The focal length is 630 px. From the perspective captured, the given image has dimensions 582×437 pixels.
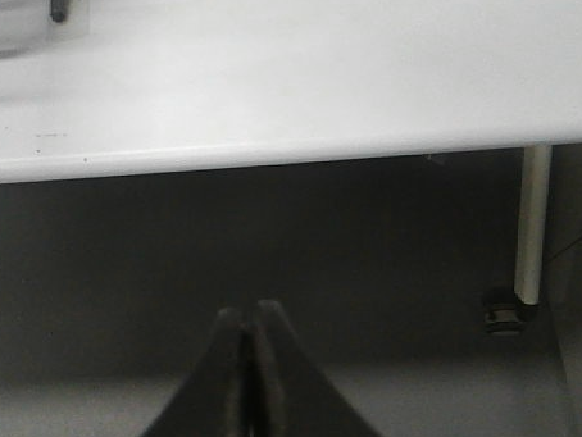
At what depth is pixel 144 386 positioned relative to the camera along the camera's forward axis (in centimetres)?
109.3

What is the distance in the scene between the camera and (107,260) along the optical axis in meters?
1.16

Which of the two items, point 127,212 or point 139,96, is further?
point 127,212

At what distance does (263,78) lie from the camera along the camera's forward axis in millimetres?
422

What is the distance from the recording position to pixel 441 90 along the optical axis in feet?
1.38

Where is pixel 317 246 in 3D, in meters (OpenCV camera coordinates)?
(0.047, 0.051, 1.163)

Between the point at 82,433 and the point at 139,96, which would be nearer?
the point at 139,96

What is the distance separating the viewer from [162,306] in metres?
1.13

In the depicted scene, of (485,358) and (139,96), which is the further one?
(485,358)

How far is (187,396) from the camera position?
0.08 m

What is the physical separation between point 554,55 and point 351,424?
1.358ft

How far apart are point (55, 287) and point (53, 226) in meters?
0.12

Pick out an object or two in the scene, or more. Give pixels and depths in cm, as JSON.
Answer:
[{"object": "table leg", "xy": [532, 224], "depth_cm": 91.2}]

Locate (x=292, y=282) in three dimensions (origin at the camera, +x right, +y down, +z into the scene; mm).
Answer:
(3, 115, 1146)

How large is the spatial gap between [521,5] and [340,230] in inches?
29.50

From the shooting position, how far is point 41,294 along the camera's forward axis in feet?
3.74

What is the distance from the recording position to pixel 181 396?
83mm

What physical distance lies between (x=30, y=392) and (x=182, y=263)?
0.34 meters
